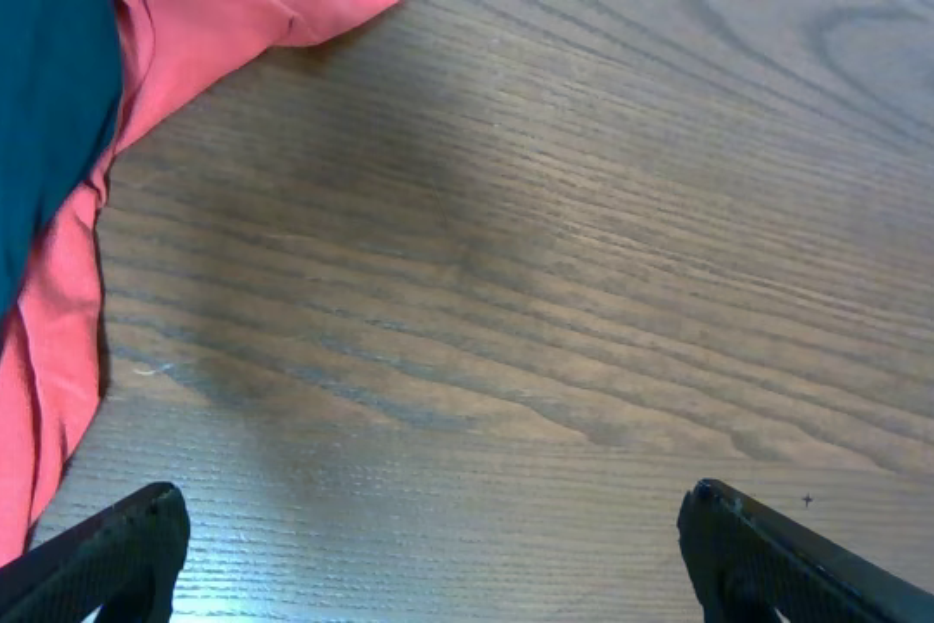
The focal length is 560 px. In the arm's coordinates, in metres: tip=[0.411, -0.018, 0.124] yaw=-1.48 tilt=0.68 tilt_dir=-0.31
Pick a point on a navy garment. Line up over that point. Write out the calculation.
Navy garment: pixel (0, 68)
Spot straight below the gripper: (333, 450)
Gap right in the picture ≈ -0.113 m
Gap up in the picture ≈ 0.120 m
Picture right, in the arm's axes = (cos(yaw), sin(yaw)) = (cos(-1.48), sin(-1.48)) = (0.091, -0.996)
Picture up, in the arm's axes = (-sin(yaw), cos(yaw)) = (0.996, 0.091)
Move = gap right * picture right + gap up * picture up = -0.113 * (0.091, -0.996) + 0.120 * (0.996, 0.091) = (0.109, 0.123) m
Target = tip + move = (0.411, -0.018) + (0.109, 0.123) = (0.520, 0.105) m
Distance to move = sqrt(0.109^2 + 0.123^2) = 0.164 m
Lined up before the move (within 0.02 m)? 0.164 >= 0.02, so no
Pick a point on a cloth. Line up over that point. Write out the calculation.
Cloth: pixel (192, 40)
Spot straight below the gripper: (333, 450)
Gap right in the picture ≈ -0.061 m
Gap up in the picture ≈ 0.154 m
Picture right, in the arm's axes = (cos(yaw), sin(yaw)) = (cos(-1.48), sin(-1.48)) = (0.091, -0.996)
Picture up, in the arm's axes = (-sin(yaw), cos(yaw)) = (0.996, 0.091)
Move = gap right * picture right + gap up * picture up = -0.061 * (0.091, -0.996) + 0.154 * (0.996, 0.091) = (0.148, 0.075) m
Target = tip + move = (0.411, -0.018) + (0.148, 0.075) = (0.559, 0.057) m
Distance to move = sqrt(0.148^2 + 0.075^2) = 0.166 m
Lined up before the move (within 0.02 m)? 0.166 >= 0.02, so no
